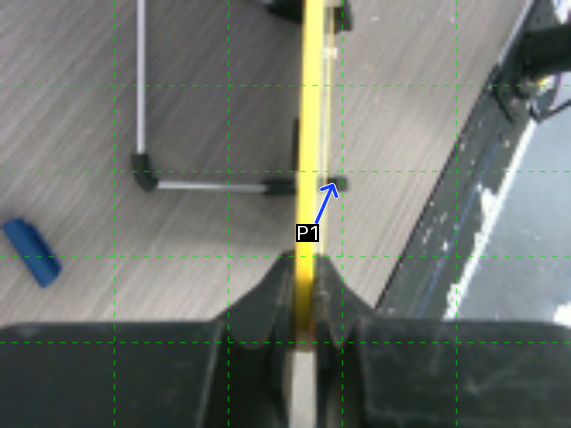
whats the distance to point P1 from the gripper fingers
About 18.2 cm

